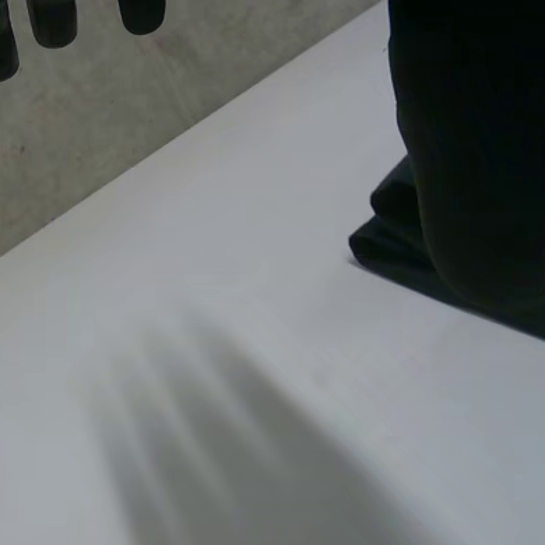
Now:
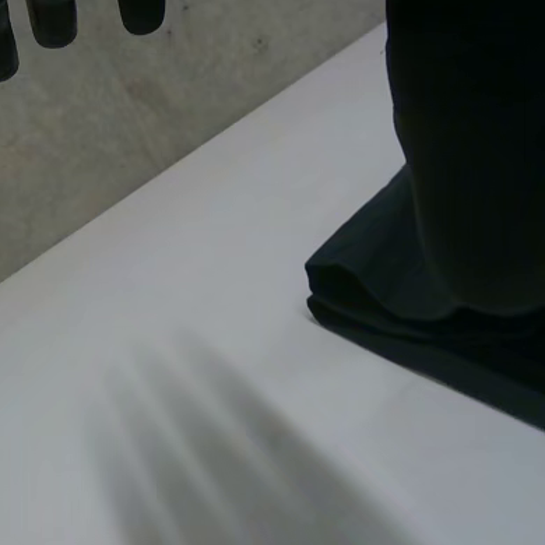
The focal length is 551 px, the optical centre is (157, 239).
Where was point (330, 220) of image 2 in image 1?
[370, 169]
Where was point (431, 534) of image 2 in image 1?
[484, 465]
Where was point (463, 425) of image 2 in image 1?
[516, 363]
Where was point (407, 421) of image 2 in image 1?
[457, 360]
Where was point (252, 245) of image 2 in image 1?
[288, 196]
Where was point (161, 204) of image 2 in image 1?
[191, 159]
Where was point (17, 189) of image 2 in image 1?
[45, 143]
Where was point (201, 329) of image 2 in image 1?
[239, 276]
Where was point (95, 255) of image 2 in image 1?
[125, 209]
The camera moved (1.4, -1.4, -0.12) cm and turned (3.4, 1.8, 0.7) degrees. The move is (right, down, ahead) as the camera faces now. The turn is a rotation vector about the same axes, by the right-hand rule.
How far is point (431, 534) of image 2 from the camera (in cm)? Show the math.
Same point in image 1: (484, 465)
Lens distortion: small
Without the rotation = (484, 465) rotated by (-3.4, -1.8, -0.7) degrees = (472, 496)
Shift in x = 472 - 431 = 41 px
Pixels from centre = 472 - 157 = 315 px
Depth = (focal length × move right - pixels from centre × move ahead) / shift = (551 × 1.4 - 315 × (-0.12)) / 41 = (771.4 - (-37.8)) / 41 = 809.2 / 41 = 19.7 cm
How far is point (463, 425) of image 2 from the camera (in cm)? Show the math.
Same point in image 1: (516, 363)
Lens distortion: small
Without the rotation = (516, 363) rotated by (-3.4, -1.8, -0.7) degrees = (499, 391)
Shift in x = 499 - 463 = 36 px
Pixels from centre = 499 - 157 = 342 px
Depth = (focal length × move right - pixels from centre × move ahead) / shift = (551 × 1.4 - 342 × (-0.12)) / 36 = (771.4 - (-41.04)) / 36 = 812.44 / 36 = 22.6 cm
